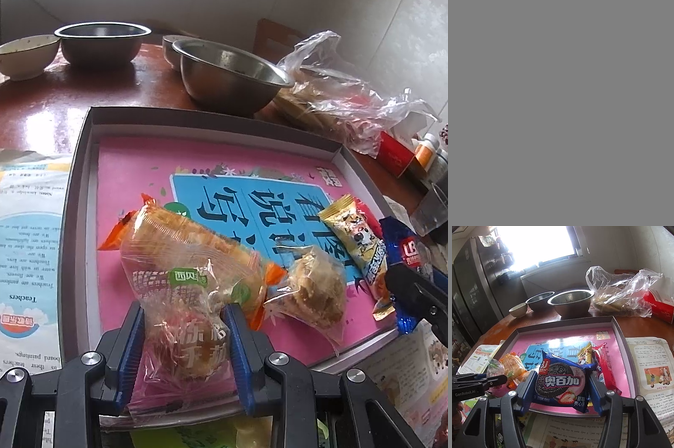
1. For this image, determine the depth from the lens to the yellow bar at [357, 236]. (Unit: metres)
0.205 m
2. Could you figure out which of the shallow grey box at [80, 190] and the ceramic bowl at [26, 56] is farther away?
the ceramic bowl
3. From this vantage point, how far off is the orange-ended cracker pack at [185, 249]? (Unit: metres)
0.127 m
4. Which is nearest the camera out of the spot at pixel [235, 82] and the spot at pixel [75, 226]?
the spot at pixel [75, 226]
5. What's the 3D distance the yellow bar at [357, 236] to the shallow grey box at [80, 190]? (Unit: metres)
0.218 m
